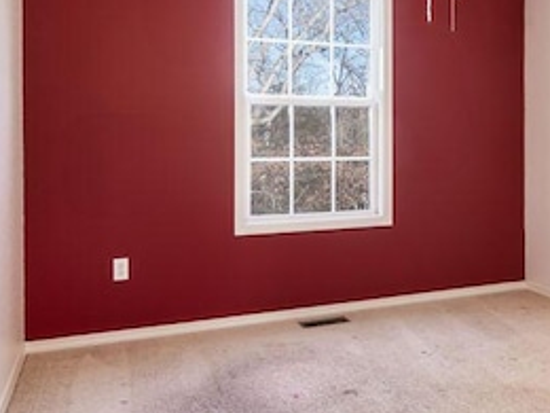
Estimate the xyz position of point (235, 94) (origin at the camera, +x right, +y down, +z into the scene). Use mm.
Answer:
(-207, -658, 3992)

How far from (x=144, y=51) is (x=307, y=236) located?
55.2 inches

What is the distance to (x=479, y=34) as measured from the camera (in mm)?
4302

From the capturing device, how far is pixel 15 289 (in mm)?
3483

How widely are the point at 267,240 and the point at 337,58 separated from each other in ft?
3.94

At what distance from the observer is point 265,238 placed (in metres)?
4.11

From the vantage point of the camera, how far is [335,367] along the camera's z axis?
10.8ft

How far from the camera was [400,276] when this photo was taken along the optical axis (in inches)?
170

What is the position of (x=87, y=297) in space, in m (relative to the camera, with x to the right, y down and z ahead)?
(-0.93, 0.46, 3.90)

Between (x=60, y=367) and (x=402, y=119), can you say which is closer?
(x=60, y=367)

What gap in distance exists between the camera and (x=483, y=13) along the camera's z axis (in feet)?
14.1

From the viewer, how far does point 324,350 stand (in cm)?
353

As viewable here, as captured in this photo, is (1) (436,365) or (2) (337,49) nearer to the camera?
(1) (436,365)

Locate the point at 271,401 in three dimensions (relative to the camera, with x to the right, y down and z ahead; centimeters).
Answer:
(1, 80, 295)

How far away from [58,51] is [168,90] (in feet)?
1.84

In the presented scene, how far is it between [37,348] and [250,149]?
4.85ft

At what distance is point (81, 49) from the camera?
12.4 feet

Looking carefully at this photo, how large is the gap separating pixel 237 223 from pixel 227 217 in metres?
0.07

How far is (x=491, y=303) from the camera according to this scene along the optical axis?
4.17 meters

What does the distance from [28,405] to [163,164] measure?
1382mm
